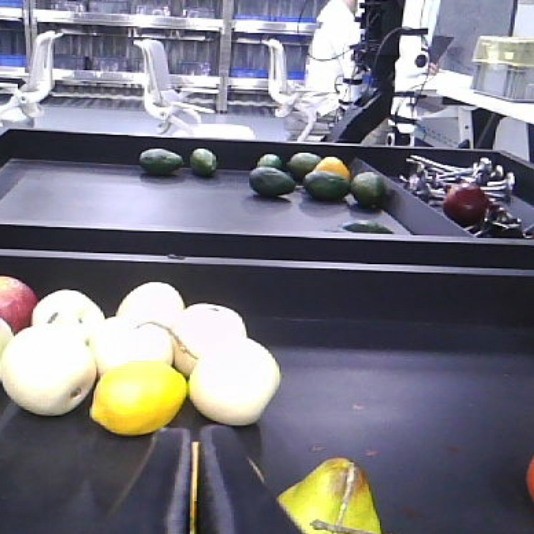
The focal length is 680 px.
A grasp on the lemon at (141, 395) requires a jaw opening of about 8 cm.
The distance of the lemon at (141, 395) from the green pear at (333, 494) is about 21 cm.
